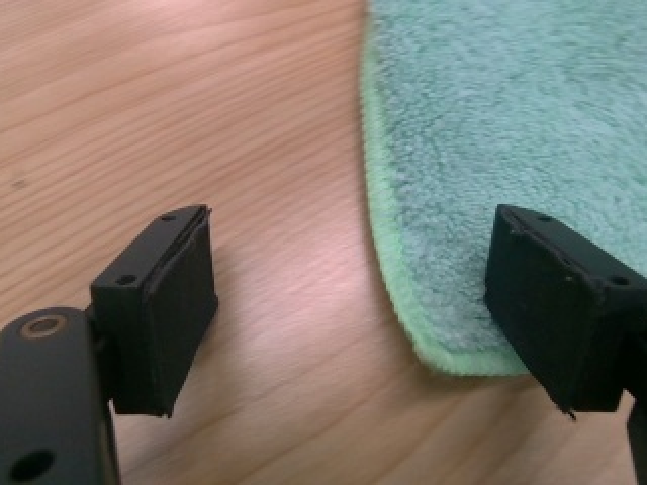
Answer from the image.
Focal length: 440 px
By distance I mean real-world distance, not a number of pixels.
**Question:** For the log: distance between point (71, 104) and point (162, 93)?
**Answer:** approx 2.6 centimeters

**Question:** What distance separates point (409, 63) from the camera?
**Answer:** I'd say 12.2 centimeters.

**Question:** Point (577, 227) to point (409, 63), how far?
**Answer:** 6.1 centimeters or so.

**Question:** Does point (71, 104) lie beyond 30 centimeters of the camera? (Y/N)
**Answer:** N

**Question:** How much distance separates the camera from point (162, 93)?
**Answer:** Maybe 12.8 centimeters.

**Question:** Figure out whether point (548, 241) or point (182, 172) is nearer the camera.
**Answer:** Point (548, 241), by the look of it.

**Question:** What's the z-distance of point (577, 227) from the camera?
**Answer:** About 10.2 centimeters from the camera.

